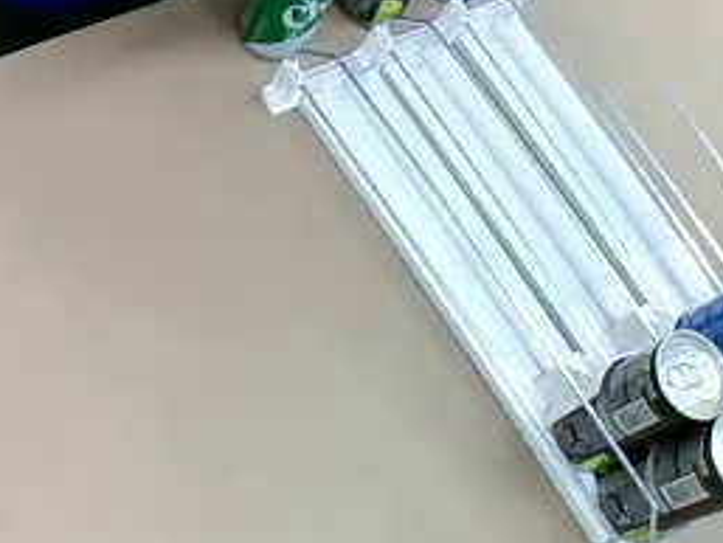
[INFO] viewer distance to pixel (237, 68): 662 mm
[INFO] pixel (248, 139) to pixel (237, 68) dist: 55 mm
[INFO] pixel (248, 139) z-depth: 642 mm
